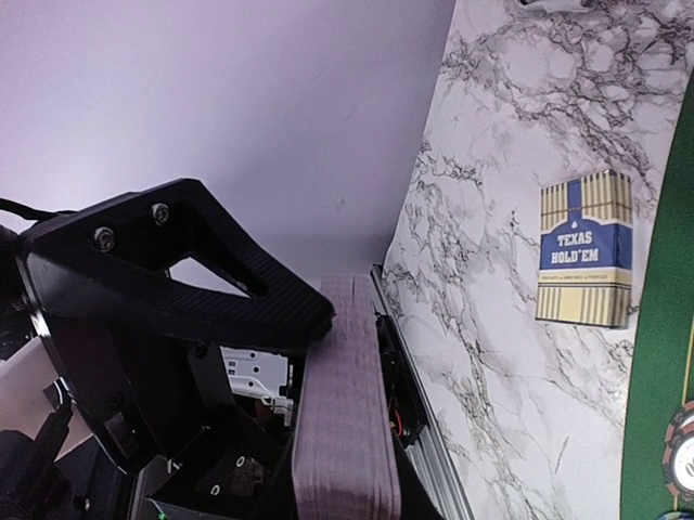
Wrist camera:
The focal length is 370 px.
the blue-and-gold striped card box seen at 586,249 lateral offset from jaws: 14 cm right
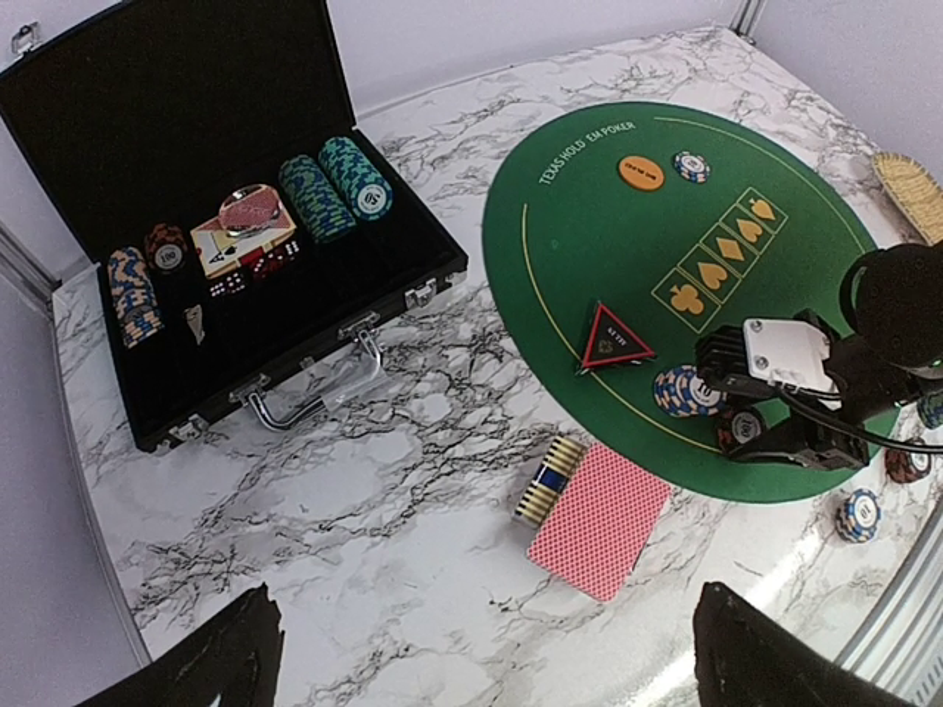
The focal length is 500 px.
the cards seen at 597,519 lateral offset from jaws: 7 cm right
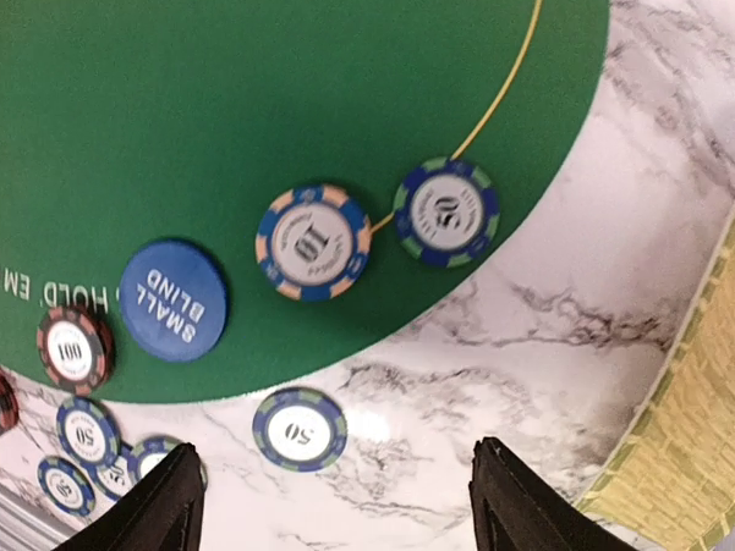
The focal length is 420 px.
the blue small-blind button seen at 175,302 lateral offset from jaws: 6 cm left
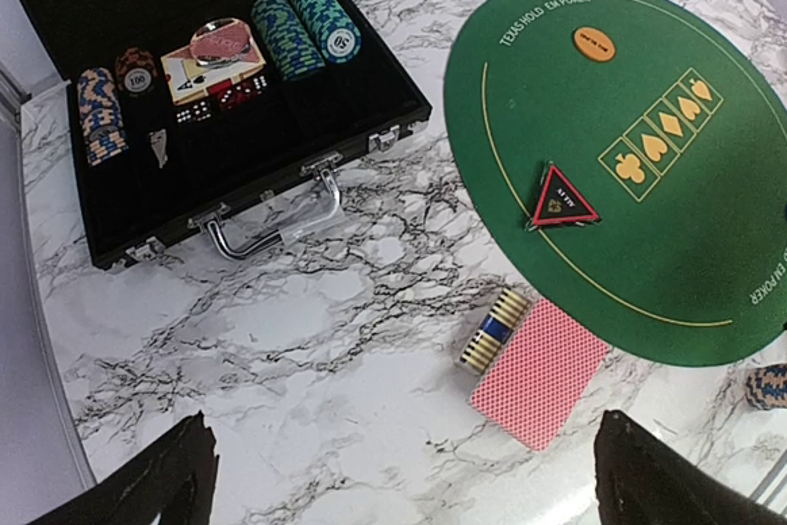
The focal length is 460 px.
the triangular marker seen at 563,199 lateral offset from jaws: 13 cm right
